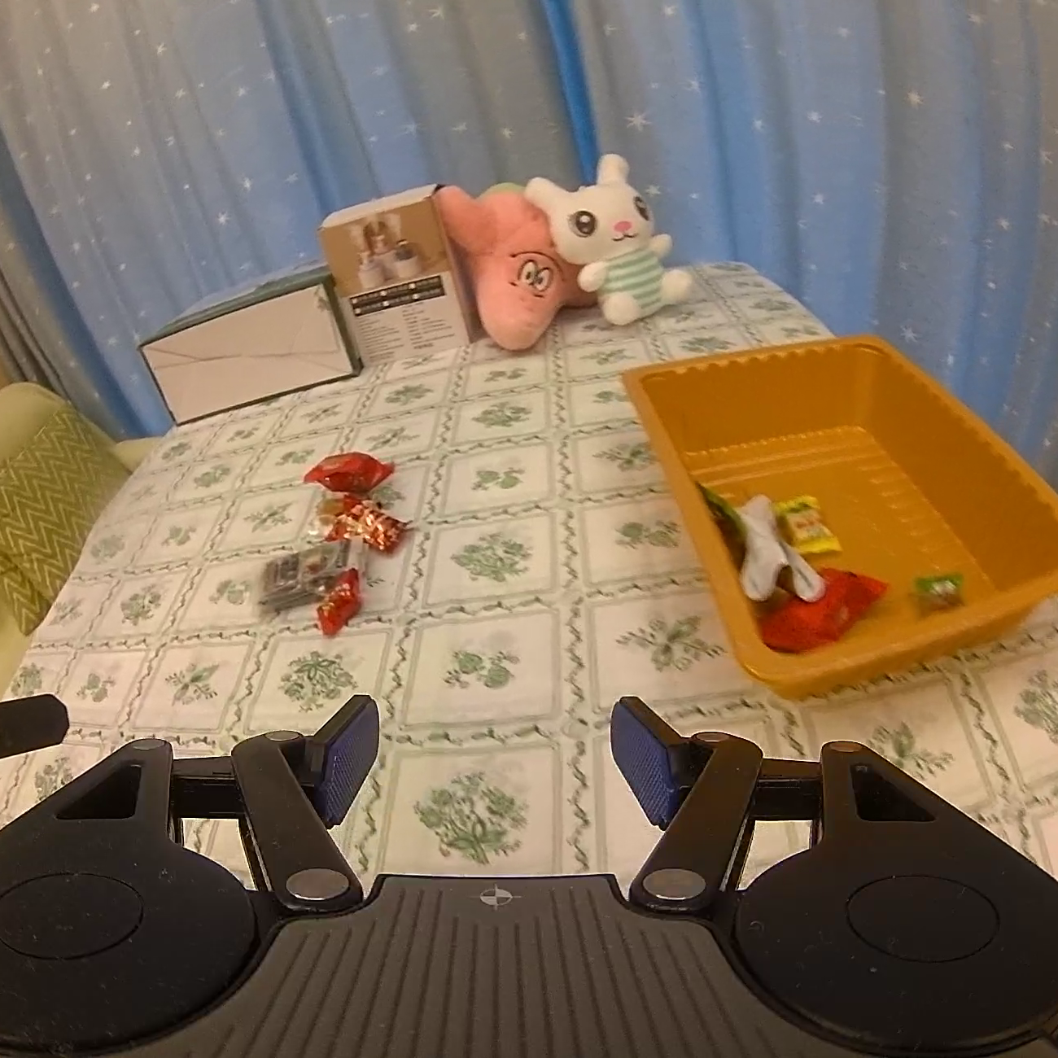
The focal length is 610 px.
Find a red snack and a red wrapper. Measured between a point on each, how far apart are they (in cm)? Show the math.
Red snack: at (349, 472), depth ≈ 45.7 cm
Red wrapper: at (340, 604), depth ≈ 37.9 cm
Gap across the image ≈ 9.7 cm
Depth gap = 45.7 - 37.9 = 7.8 cm
Distance = √(gap across the image² + depth gap²) = √(9.7² + 7.8²) = 12.4 cm
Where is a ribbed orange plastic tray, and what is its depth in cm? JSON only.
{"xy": [919, 490], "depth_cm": 34.3}
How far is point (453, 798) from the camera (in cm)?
27.6
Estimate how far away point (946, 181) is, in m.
0.55
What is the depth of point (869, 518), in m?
0.34
